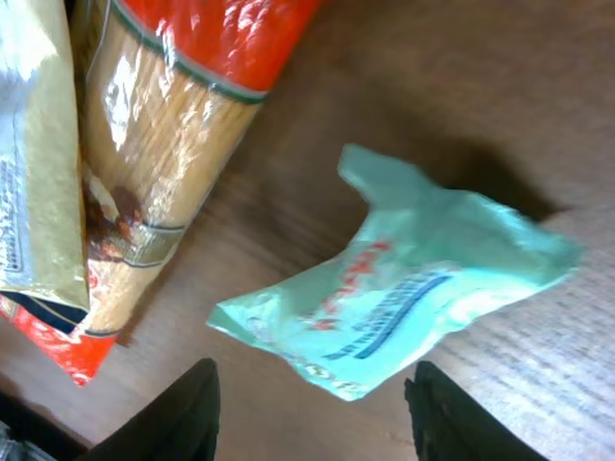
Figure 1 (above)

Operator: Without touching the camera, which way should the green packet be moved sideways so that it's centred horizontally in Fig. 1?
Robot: left
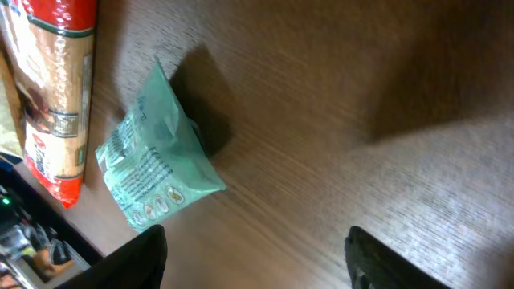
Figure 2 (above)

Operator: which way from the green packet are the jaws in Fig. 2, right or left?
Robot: right
